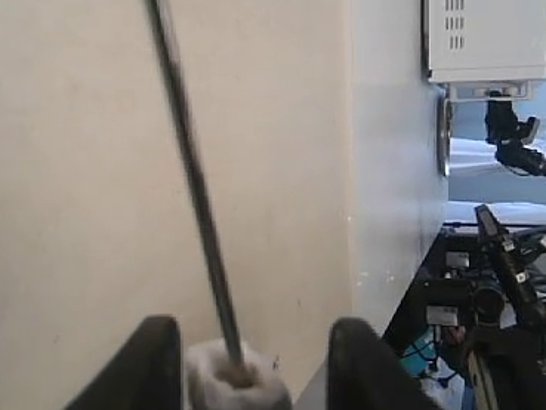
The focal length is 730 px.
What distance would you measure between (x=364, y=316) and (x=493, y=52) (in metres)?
0.767

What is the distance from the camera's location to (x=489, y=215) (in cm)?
157.6

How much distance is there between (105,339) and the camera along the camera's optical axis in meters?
0.350

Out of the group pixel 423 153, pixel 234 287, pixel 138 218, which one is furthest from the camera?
pixel 423 153

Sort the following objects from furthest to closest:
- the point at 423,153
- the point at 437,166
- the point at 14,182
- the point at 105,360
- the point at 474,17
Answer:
1. the point at 437,166
2. the point at 423,153
3. the point at 474,17
4. the point at 105,360
5. the point at 14,182

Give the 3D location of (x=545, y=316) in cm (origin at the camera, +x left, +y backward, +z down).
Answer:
(-54.2, -149.0, 22.0)

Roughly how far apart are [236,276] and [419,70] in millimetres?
1135

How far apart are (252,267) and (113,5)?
25.0 centimetres

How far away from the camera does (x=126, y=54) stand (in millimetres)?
369

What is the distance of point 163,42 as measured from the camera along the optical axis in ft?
1.344

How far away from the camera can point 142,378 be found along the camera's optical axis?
0.094 meters

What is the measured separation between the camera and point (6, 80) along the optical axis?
0.280 m

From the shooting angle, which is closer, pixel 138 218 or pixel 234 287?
pixel 138 218

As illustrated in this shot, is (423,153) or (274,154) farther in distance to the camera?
(423,153)

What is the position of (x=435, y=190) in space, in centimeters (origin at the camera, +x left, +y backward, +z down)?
(-40.6, -183.5, -3.8)

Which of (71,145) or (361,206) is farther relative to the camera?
(361,206)

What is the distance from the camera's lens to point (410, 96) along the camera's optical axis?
139.8 cm

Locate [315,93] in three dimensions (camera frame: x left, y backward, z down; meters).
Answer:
(-0.044, -0.736, -0.113)

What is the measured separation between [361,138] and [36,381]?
70.9cm

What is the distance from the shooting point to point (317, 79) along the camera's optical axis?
0.742 m

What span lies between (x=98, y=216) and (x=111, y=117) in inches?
1.98

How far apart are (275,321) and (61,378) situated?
12.05 inches

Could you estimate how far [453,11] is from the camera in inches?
59.10
